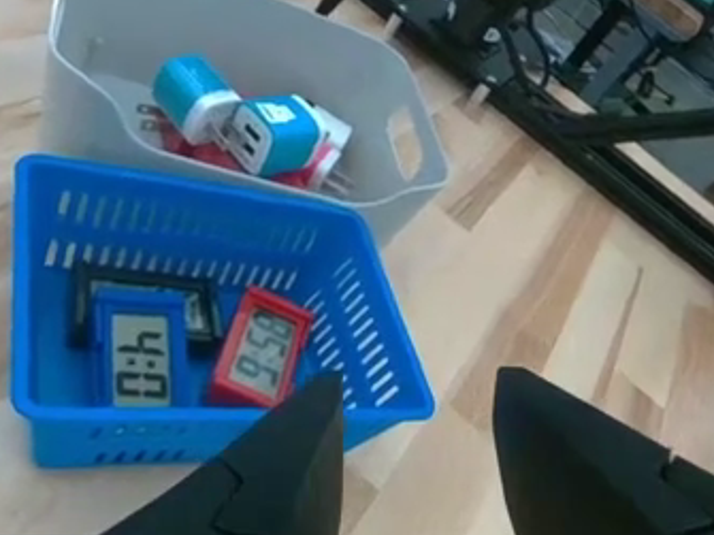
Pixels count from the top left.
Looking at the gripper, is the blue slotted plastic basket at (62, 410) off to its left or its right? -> left
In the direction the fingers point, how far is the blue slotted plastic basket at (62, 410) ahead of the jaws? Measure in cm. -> roughly 8cm
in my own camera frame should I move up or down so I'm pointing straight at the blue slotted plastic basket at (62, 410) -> down
